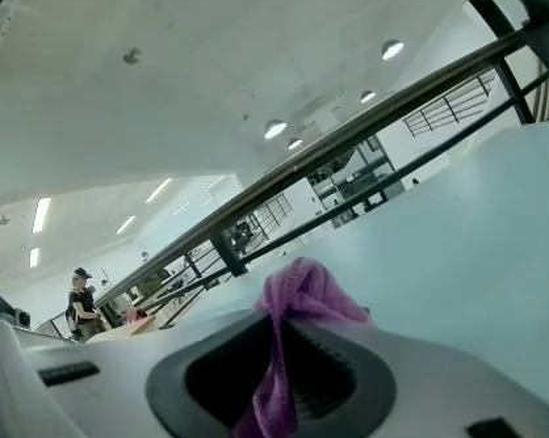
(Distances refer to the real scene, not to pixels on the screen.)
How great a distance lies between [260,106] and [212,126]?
52.38 inches

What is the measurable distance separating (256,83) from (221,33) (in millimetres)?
1464

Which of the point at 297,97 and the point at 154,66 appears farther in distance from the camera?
the point at 297,97

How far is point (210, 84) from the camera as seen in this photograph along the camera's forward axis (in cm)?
297.7

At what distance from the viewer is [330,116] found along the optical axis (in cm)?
560.6

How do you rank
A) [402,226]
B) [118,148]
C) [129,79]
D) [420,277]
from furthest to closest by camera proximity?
[118,148] > [129,79] > [402,226] > [420,277]

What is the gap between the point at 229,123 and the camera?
4181 mm

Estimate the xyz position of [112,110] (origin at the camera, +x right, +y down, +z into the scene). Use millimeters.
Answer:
(-2204, -1444, 2004)

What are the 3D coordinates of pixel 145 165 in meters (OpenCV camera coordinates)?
(-2.089, -0.842, 2.787)

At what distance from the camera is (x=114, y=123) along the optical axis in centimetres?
211.8

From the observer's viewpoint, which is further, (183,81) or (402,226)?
(183,81)

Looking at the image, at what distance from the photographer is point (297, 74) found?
3848 millimetres

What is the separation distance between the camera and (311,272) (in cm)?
11.5

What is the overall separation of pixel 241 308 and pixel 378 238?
0.345m

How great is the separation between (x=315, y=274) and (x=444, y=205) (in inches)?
14.18

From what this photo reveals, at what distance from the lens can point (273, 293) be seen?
0.108m

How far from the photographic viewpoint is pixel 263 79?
3572mm

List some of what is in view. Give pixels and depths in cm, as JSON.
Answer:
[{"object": "cloth", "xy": [298, 295], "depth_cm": 10.8}]
